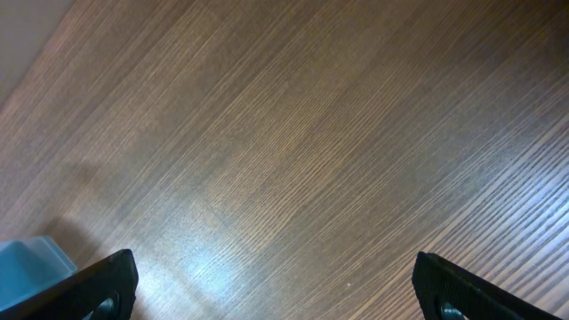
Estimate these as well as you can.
Measure the point at [551, 230] to the point at [291, 120], straight line. (Unit: meters) Number only. 0.278
Does the point at [77, 282] or the point at [30, 34] sit farther from the camera? point at [30, 34]
Is the point at [175, 292] more in the foreground than the point at [551, 230]? Return a boolean. false
Guess how far the point at [412, 249] is from the lens. (Unit: meters) Number only. 0.300
What's the depth to the point at [291, 120] in meters? Number only. 0.318
